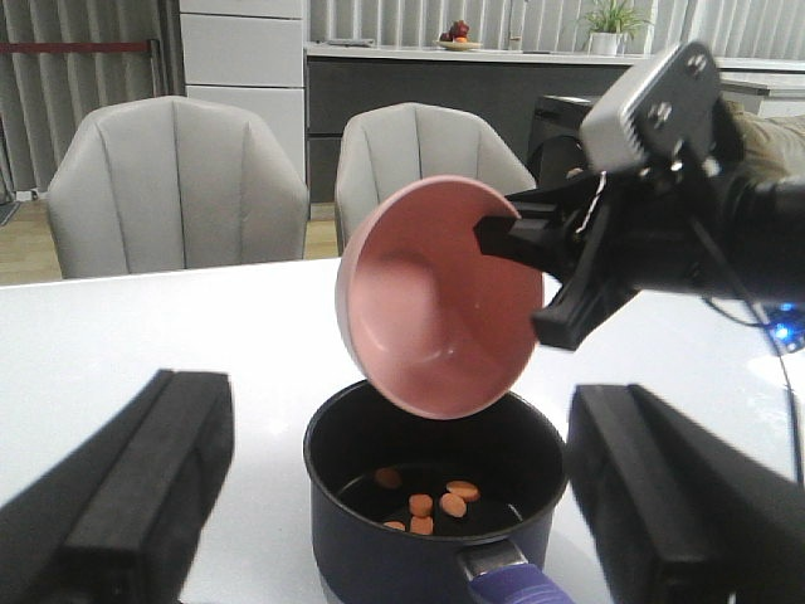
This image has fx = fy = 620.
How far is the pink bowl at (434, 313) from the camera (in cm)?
34.2
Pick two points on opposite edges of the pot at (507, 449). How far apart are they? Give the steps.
Real size ≈ 14.7 cm
Edges: (312, 492), (562, 492)
Size in the image = 562 − 312 = 250 px
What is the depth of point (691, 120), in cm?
24.6
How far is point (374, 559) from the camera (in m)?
0.347
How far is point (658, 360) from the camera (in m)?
0.693
